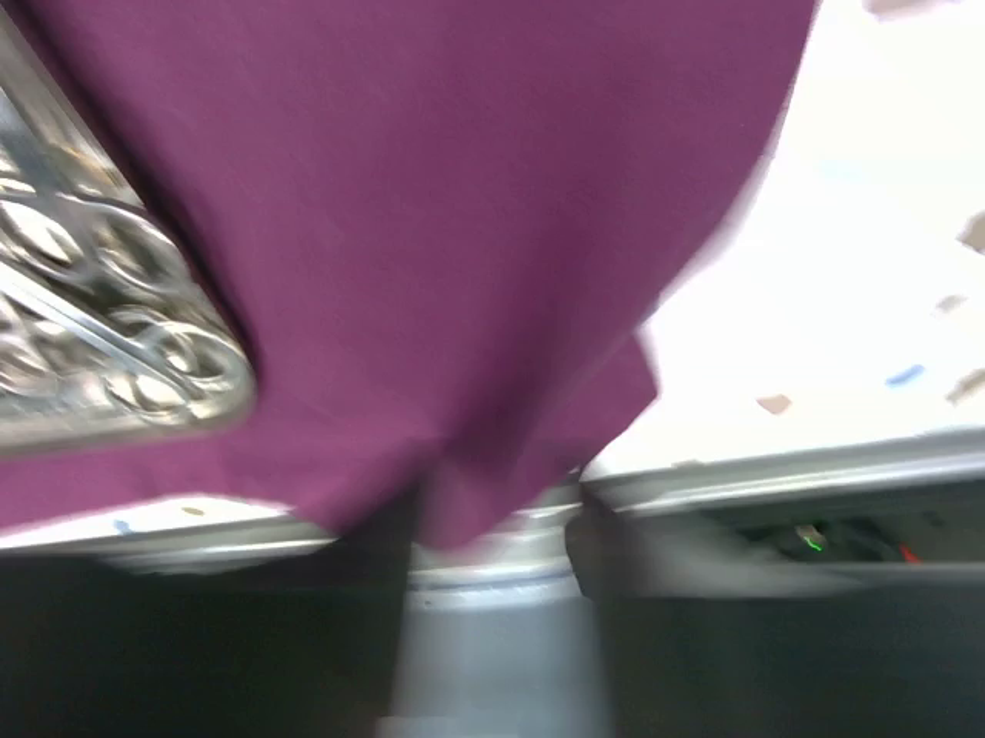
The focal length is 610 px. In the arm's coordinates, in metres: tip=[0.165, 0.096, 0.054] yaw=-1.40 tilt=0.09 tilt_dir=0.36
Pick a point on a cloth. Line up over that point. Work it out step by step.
Cloth: pixel (439, 200)
Spot straight below the gripper: (503, 330)
Offset right in the image ≈ -0.016 m
Offset up in the image ≈ 0.043 m
Image right, in the arm's axes = (cos(yaw), sin(yaw)) = (cos(-1.40), sin(-1.40)) = (0.170, -0.985)
Image up, in the arm's axes = (-sin(yaw), cos(yaw)) = (0.985, 0.170)
Move = offset right × image right + offset up × image up = -0.016 × (0.170, -0.985) + 0.043 × (0.985, 0.170) = (0.040, 0.023) m
New position = tip + move = (0.165, 0.096) + (0.040, 0.023) = (0.205, 0.119) m
Length of the move = √(0.040² + 0.023²) = 0.046 m
Already lined up (within 0.02 m)? 0.046 ≥ 0.02, so no
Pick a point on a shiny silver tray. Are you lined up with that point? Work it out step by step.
Shiny silver tray: pixel (117, 349)
Spot straight below the gripper: (503, 330)
Offset right in the image ≈ -0.122 m
Offset up in the image ≈ -0.009 m
Image right, in the arm's axes = (cos(yaw), sin(yaw)) = (cos(-1.40), sin(-1.40)) = (0.170, -0.985)
Image up, in the arm's axes = (-sin(yaw), cos(yaw)) = (0.985, 0.170)
Move = offset right × image right + offset up × image up = -0.122 × (0.170, -0.985) + (-0.009) × (0.985, 0.170) = (-0.030, 0.119) m
New position = tip + move = (0.165, 0.096) + (-0.030, 0.119) = (0.135, 0.215) m
Length of the move = √((-0.030)² + 0.119²) = 0.123 m
Lined up (within 0.02 m)? 0.123 ≥ 0.02, so no
